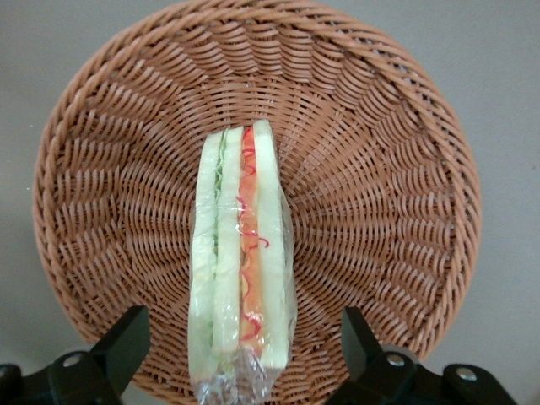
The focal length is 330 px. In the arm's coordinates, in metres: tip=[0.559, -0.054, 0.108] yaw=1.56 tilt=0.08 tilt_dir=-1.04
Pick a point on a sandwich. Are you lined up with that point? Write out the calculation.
Sandwich: at (240, 270)
Where the gripper would land: (248, 311)
Gap right in the image ~ -0.004 m
Gap up in the image ~ 0.019 m
Image right, in the arm's axes = (cos(yaw), sin(yaw)) = (cos(1.56), sin(1.56)) = (0.011, 1.000)
Image up, in the arm's axes = (-sin(yaw), cos(yaw)) = (-1.000, 0.011)
Move = gap right * image right + gap up * image up = -0.004 * (0.011, 1.000) + 0.019 * (-1.000, 0.011) = (-0.019, -0.004) m
Target = tip + move = (0.559, -0.054) + (-0.019, -0.004) = (0.540, -0.058) m
Length of the move = sqrt((-0.019)**2 + (-0.004)**2) = 0.019 m
Lined up (within 0.02 m)? 0.019 < 0.02, so yes
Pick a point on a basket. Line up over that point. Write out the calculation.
Basket: at (380, 195)
Where the gripper would land: (248, 311)
Gap right in the image ~ 0.087 m
Gap up in the image ~ 0.042 m
Image right, in the arm's axes = (cos(yaw), sin(yaw)) = (cos(1.56), sin(1.56)) = (0.011, 1.000)
Image up, in the arm's axes = (-sin(yaw), cos(yaw)) = (-1.000, 0.011)
Move = gap right * image right + gap up * image up = 0.087 * (0.011, 1.000) + 0.042 * (-1.000, 0.011) = (-0.041, 0.087) m
Target = tip + move = (0.559, -0.054) + (-0.041, 0.087) = (0.518, 0.033) m
Length of the move = sqrt((-0.041)**2 + 0.087**2) = 0.096 m
Lined up already (within 0.02 m)? 0.096 >= 0.02, so no
